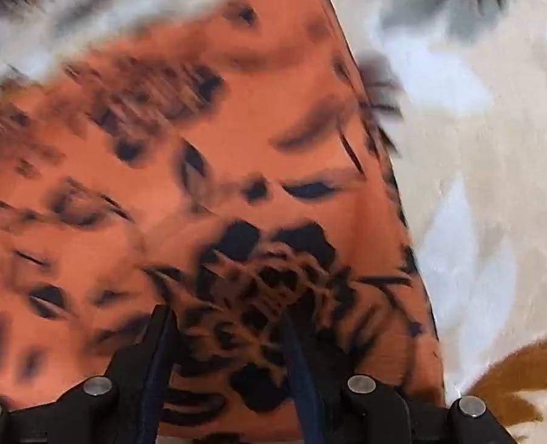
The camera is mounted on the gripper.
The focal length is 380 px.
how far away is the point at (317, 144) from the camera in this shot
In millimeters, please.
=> 143
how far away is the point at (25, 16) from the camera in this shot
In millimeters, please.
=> 416
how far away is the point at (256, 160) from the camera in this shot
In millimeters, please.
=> 150
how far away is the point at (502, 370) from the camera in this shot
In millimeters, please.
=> 111
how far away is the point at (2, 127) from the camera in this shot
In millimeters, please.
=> 255
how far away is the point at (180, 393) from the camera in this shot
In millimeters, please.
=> 122
